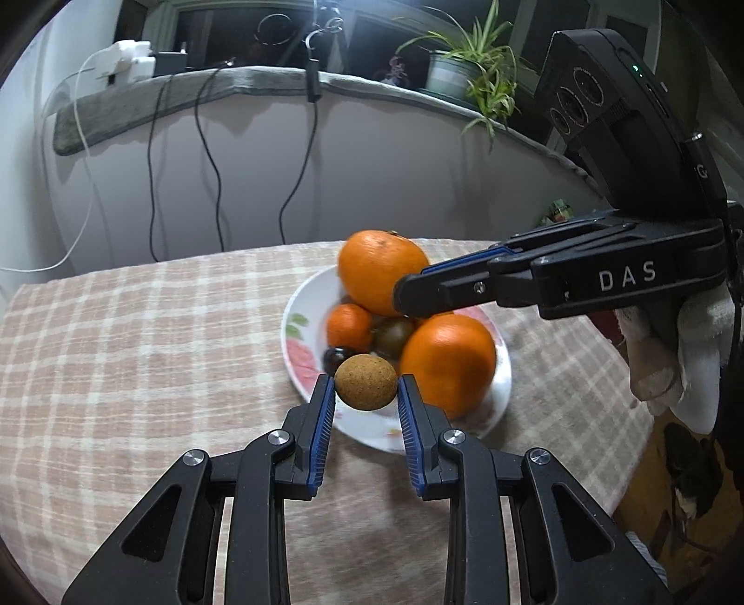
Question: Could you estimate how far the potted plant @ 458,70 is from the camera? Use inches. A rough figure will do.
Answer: Around 16 in

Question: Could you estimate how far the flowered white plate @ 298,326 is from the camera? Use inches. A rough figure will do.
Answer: Around 8 in

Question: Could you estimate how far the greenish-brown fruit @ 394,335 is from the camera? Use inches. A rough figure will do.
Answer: Around 8 in

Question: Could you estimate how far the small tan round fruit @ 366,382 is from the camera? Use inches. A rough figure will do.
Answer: Around 4 in

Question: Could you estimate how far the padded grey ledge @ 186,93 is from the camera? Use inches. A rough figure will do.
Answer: Around 10 in

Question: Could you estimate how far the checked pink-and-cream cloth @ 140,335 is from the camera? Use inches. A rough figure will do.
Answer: Around 7 in

